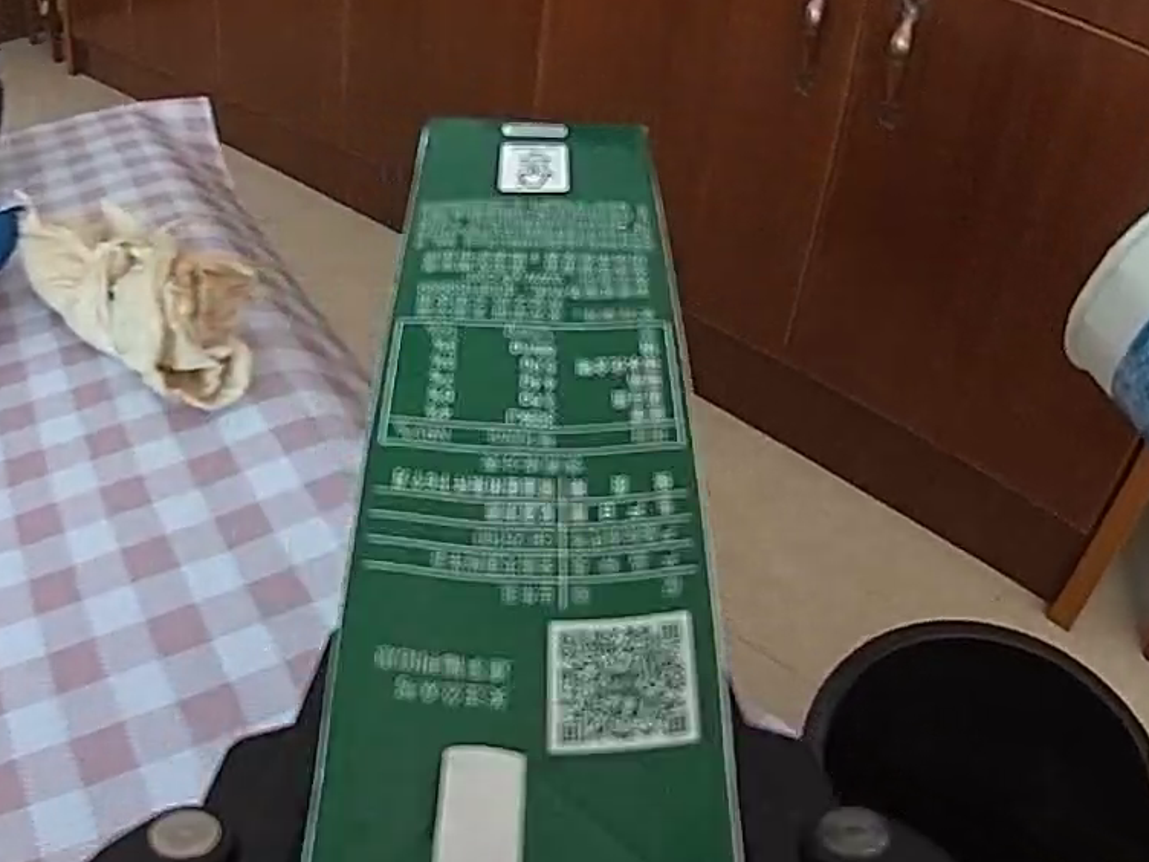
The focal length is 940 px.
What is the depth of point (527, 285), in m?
0.120
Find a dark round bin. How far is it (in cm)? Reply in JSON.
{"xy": [967, 732], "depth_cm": 56.3}
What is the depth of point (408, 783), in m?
0.076
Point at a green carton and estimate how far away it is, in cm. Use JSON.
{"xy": [526, 844], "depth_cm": 7.2}
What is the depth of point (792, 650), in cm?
81.6
